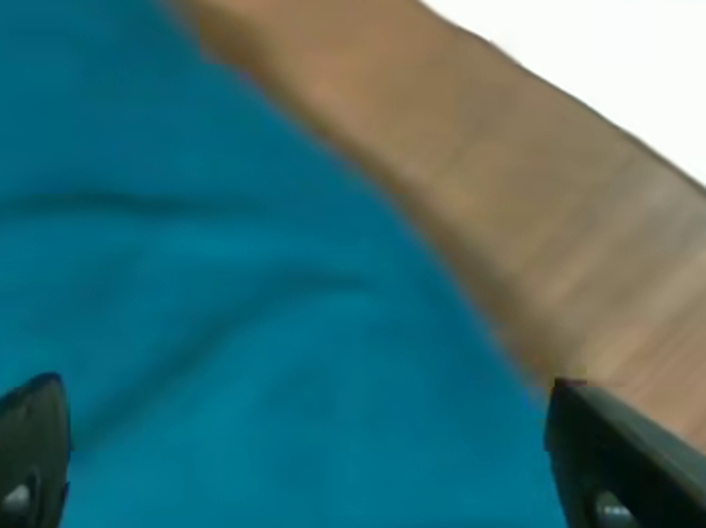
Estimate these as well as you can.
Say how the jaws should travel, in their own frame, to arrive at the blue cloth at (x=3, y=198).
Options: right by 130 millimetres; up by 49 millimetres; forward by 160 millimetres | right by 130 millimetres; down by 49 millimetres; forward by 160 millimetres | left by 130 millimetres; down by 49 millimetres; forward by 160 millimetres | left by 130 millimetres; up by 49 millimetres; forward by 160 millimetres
left by 130 millimetres; down by 49 millimetres; forward by 160 millimetres

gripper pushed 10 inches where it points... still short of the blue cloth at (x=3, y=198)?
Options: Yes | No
No

